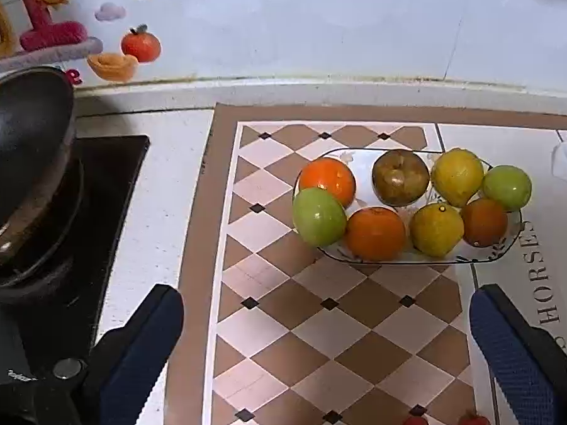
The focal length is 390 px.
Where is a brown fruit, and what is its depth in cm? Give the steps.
Position in the image: (401, 176)
Edges: (372, 178), (430, 178)
Span in the image = 430 − 372 = 58 px
True span ≈ 6.7 cm
Distance = focal length × true span / span in the image = 390 × 6.7 / 58 = 45.1 cm
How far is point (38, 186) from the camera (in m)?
0.290
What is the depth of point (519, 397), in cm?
7.5
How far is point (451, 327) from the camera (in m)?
0.375
